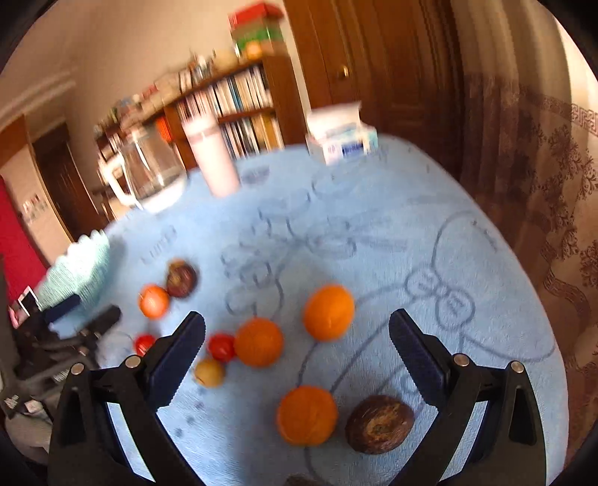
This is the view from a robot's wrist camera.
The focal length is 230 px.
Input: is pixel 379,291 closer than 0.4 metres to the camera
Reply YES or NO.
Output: YES
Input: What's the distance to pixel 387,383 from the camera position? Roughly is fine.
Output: That's 0.13 metres.
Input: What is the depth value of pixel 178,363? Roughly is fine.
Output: The depth is 0.08 metres.
